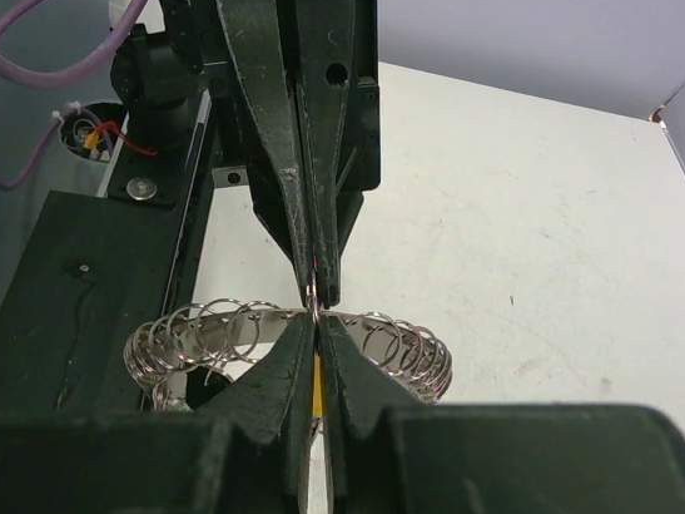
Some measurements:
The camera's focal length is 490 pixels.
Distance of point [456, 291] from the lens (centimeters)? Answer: 55 centimeters
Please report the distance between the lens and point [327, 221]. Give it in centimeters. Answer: 17 centimeters
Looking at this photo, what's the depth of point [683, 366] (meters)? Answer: 0.58 meters
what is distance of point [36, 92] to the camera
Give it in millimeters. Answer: 550 millimeters
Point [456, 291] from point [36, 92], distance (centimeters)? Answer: 53 centimeters
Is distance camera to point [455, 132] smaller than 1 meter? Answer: Yep
